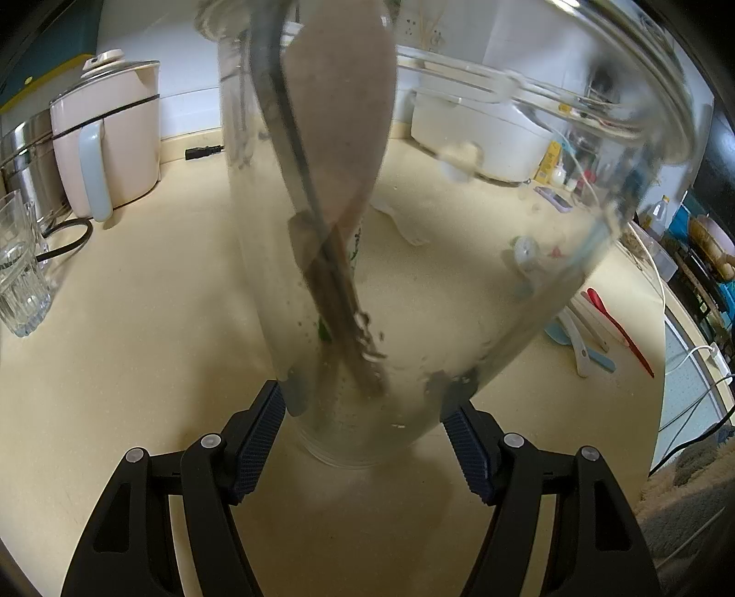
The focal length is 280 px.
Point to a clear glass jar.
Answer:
[460, 285]

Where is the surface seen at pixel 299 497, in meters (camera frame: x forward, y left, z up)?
(0.103, 0.028, -0.084)

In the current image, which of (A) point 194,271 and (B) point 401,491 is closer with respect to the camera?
(B) point 401,491

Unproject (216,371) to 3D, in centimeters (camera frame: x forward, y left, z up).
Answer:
(14.1, 8.2, -3.5)

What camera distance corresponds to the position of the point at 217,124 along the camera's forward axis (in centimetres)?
36.9

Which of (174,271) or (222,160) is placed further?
(222,160)

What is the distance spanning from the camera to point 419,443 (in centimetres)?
12.8

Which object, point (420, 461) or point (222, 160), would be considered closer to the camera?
point (420, 461)

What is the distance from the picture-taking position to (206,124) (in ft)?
1.168

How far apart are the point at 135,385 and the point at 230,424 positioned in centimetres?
9.9

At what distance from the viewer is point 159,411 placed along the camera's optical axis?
115 millimetres

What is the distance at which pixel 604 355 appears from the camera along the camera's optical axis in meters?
0.188

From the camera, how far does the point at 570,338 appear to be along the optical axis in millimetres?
197

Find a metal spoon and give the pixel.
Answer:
[340,115]

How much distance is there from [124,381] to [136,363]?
0.015 metres

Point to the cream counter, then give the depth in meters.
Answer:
(138,358), 0.133 meters

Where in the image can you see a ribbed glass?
(21, 271)

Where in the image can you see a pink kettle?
(106, 138)

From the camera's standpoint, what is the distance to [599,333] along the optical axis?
207 millimetres

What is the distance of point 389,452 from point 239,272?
0.161 metres

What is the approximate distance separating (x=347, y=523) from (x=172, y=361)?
0.130m

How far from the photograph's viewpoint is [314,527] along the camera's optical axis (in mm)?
93
